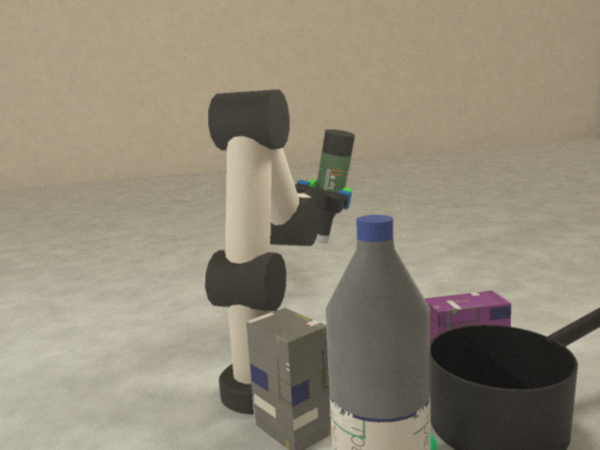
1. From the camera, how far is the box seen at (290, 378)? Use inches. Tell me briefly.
Its depth is about 23.7 inches.
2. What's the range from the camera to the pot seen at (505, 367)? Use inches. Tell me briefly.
Around 28.6 inches.
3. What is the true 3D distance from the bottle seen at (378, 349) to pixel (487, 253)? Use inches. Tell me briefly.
Somewhere around 40.6 inches.
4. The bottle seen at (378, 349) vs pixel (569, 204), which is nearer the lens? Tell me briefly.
the bottle seen at (378, 349)
